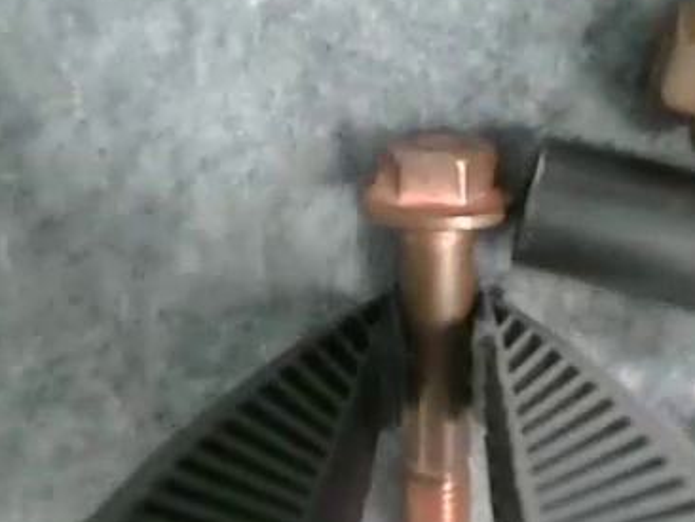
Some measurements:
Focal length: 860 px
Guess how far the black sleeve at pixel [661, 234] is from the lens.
about 9.9 cm
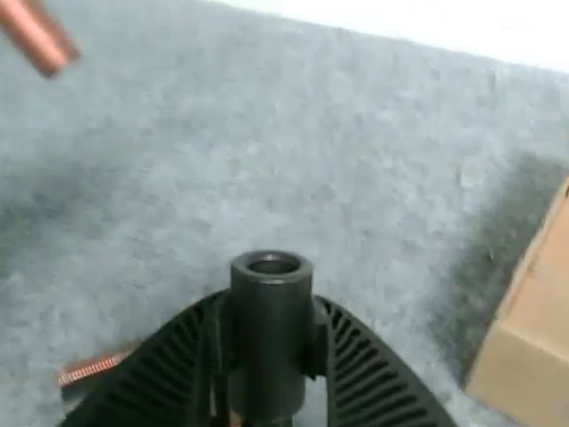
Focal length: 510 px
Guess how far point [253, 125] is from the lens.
about 36.3 cm
